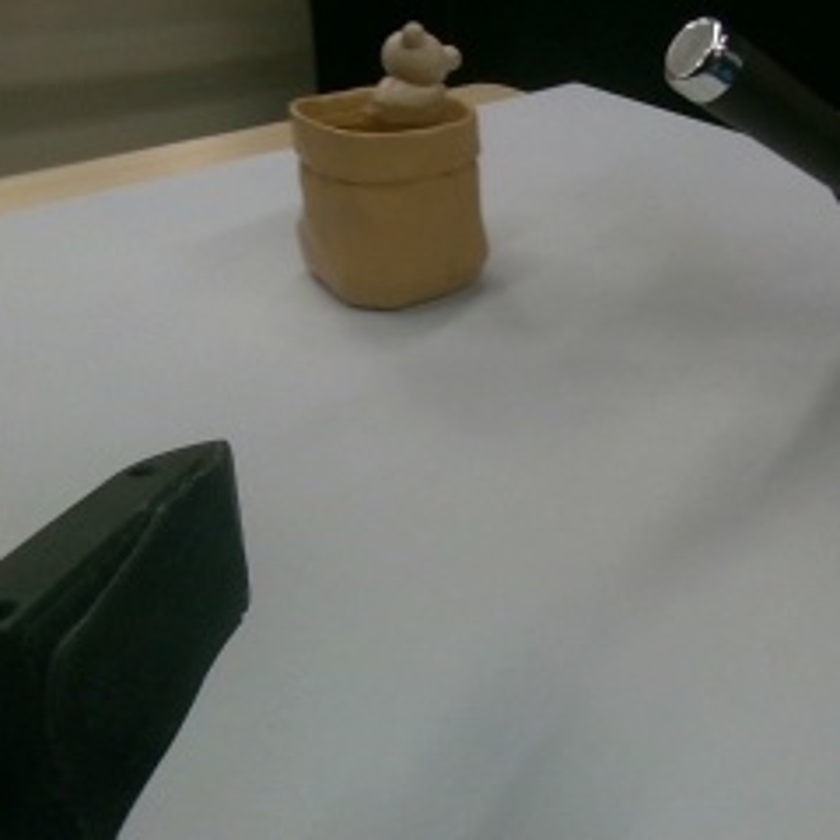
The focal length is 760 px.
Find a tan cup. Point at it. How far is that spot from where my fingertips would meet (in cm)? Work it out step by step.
Where the fingertips would meet: at (587, 471), depth: about 11.4 cm
Tan cup: at (390, 180), depth: about 29.7 cm
Ahead = object depth - fingertip depth = 29.7 - 11.4 = 18.3 cm
Right of the fingertips: about -6.1 cm
Down from the fingertips: about -10.2 cm
Distance = sqrt(ahead^2 + right^2 + down^2) = sqrt(18.3^2 + (-6.1)^2 + (-10.2)^2) = 21.8 cm
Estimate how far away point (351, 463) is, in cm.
25.4
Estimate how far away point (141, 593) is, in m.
0.070
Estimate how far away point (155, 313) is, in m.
0.313
